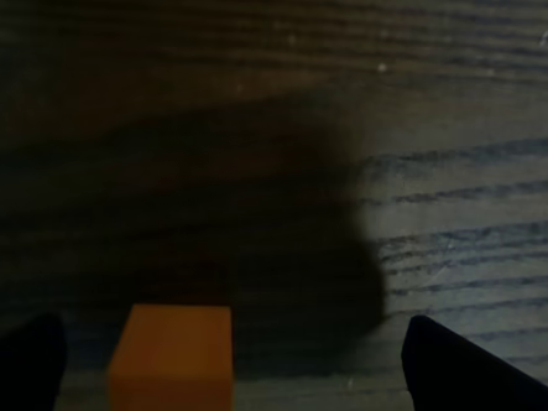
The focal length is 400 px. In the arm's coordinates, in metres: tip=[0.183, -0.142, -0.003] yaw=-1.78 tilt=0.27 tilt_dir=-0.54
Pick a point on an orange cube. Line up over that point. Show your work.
Orange cube: at (172, 358)
Going straight down, the gripper lands at: (229, 340)
Offset right in the picture ≈ -0.012 m
Offset up in the picture ≈ 0.004 m
Picture right, in the arm's axes = (cos(yaw), sin(yaw)) = (cos(-1.78), sin(-1.78)) = (-0.208, -0.978)
Picture up, in the arm's axes = (-sin(yaw), cos(yaw)) = (0.978, -0.208)
Move = offset right · picture right + offset up · picture up = -0.012 · (-0.208, -0.978) + 0.004 · (0.978, -0.208) = (0.006, 0.011) m
New position = tip + move = (0.183, -0.142) + (0.006, 0.011) = (0.189, -0.131) m
Distance to move = √(0.006² + 0.011²) = 0.013 m
Lined up already (within 0.02 m)? 0.013 < 0.02, so yes
